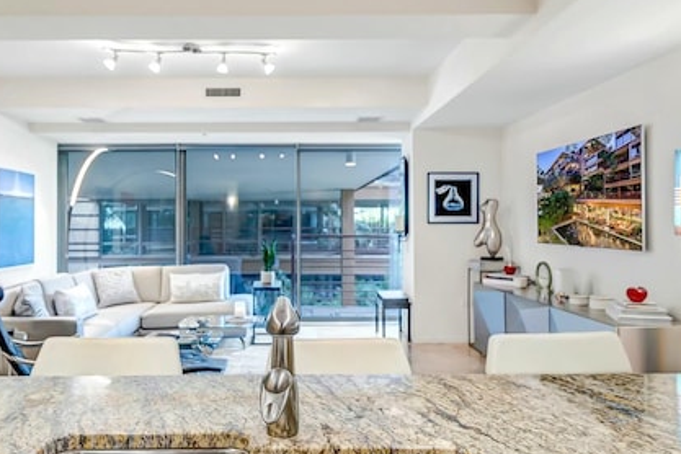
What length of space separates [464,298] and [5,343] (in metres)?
4.22

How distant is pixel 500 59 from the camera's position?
3222 millimetres

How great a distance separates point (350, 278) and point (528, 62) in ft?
13.0

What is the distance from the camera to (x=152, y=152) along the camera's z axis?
640 cm

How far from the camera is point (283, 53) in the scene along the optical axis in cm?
405

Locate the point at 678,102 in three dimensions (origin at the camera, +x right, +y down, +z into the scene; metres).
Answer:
(1.93, -0.72, 3.15)

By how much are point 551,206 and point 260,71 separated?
277 centimetres

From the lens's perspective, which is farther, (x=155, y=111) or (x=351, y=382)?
(x=155, y=111)

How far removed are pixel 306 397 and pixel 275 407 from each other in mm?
278

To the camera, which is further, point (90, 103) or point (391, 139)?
point (391, 139)

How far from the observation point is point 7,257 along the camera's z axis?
15.6ft

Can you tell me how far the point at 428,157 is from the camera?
555 cm

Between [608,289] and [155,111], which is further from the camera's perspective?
[155,111]

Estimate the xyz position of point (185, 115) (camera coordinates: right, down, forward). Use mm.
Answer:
(-1572, -1127, 5003)

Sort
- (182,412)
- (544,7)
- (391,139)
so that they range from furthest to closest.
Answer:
1. (391,139)
2. (544,7)
3. (182,412)

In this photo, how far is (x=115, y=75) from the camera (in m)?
4.61

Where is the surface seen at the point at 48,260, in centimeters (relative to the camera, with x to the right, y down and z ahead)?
(-352, 40, 582)

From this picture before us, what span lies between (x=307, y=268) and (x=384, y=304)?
1.43 metres

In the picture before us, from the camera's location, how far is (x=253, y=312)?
6224 mm

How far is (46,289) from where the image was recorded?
15.2 ft

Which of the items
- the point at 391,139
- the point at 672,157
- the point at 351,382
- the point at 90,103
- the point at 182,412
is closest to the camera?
the point at 182,412

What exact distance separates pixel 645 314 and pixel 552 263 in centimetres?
150

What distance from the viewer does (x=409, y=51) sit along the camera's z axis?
13.5 ft
